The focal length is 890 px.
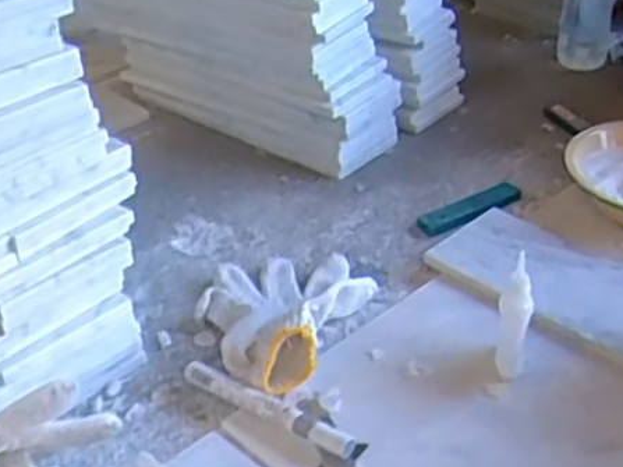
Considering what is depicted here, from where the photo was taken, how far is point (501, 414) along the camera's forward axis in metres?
0.61

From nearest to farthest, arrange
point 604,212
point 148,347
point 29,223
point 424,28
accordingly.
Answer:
point 29,223 → point 148,347 → point 604,212 → point 424,28

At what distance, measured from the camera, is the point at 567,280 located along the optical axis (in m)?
0.72

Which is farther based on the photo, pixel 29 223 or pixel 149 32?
pixel 149 32

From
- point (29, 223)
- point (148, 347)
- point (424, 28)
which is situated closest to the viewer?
point (29, 223)

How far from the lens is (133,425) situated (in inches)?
25.26

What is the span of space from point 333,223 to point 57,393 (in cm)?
36.5

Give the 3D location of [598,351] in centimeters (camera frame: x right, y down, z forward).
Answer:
(21.7, 9.0, 65.6)

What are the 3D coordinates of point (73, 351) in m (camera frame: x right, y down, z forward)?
(-0.162, 0.081, 0.637)

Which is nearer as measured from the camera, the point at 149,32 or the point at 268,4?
the point at 268,4

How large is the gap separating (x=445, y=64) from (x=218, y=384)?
1.663 ft

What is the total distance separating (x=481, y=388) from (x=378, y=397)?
75mm

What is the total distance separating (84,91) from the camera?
0.59 m

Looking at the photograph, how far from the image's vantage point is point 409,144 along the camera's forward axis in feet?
3.12

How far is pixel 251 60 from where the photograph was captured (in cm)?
90.2

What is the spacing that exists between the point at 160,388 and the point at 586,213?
417 mm

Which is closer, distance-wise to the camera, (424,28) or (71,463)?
(71,463)

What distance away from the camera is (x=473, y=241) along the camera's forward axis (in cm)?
76.8

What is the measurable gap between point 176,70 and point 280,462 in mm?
523

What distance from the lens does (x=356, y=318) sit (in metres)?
0.72

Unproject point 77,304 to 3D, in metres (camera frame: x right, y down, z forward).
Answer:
(-0.159, 0.048, 0.634)

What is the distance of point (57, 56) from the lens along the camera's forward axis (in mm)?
585

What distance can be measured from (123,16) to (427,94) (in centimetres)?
33.7
